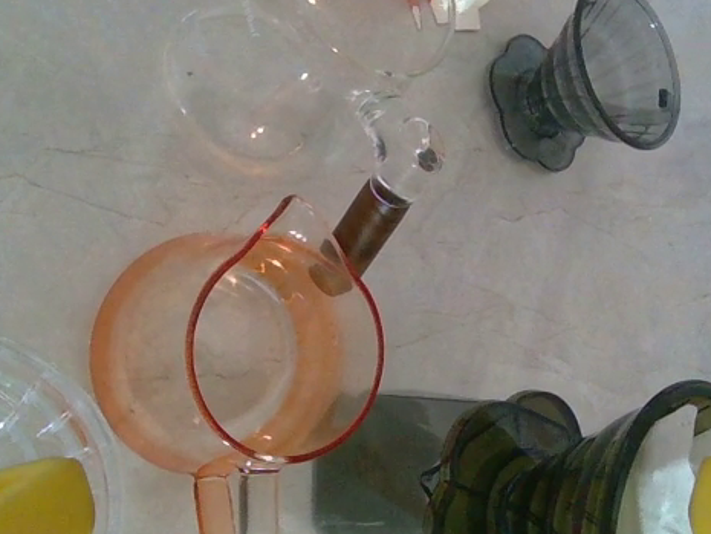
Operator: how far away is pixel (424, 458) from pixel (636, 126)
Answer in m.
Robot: about 0.268 m
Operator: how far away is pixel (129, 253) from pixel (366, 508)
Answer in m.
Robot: about 0.151 m
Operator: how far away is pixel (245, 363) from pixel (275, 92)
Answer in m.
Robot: about 0.139 m
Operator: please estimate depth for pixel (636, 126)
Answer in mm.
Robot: about 378 mm
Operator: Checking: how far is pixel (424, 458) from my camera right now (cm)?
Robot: about 23.7 cm
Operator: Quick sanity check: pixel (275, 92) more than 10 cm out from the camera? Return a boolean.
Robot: true
